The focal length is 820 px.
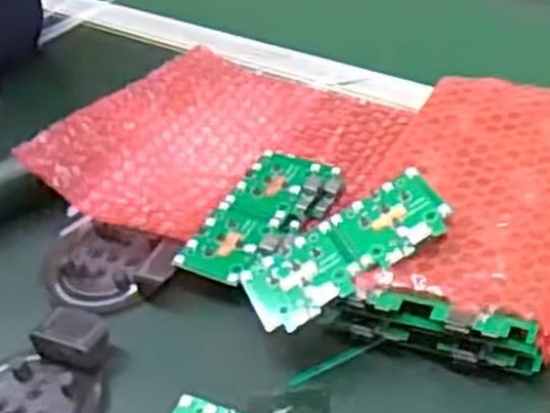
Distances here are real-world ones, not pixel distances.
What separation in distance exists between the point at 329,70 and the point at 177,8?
911 millimetres

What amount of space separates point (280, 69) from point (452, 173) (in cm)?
25.3

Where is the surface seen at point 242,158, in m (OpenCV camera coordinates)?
(-0.023, -0.035, 0.607)

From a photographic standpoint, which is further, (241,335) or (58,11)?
(58,11)

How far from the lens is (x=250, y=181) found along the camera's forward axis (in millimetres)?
561

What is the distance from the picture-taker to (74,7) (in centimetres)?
89.0

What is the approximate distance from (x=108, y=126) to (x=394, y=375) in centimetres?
27.2

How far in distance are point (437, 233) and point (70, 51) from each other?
509mm

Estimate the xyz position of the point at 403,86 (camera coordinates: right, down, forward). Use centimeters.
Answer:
(10.5, -9.9, 66.6)

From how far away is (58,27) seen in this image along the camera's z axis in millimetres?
852

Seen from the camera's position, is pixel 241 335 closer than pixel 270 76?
Yes

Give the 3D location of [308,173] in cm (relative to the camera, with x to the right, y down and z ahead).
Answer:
(2.4, -2.3, 56.7)

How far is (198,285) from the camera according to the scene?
526 mm

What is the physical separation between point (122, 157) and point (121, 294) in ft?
0.33

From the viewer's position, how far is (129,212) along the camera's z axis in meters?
0.55

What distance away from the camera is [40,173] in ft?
1.81

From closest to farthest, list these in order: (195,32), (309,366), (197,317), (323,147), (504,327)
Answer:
(504,327), (309,366), (197,317), (323,147), (195,32)

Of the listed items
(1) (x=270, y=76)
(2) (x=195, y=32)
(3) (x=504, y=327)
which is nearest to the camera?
(3) (x=504, y=327)

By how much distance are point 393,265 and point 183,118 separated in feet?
0.84

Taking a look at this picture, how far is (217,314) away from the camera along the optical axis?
1.672 feet

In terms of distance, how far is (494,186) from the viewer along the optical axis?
466mm

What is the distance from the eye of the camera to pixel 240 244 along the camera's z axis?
526mm

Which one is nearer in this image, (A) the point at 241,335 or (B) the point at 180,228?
(A) the point at 241,335
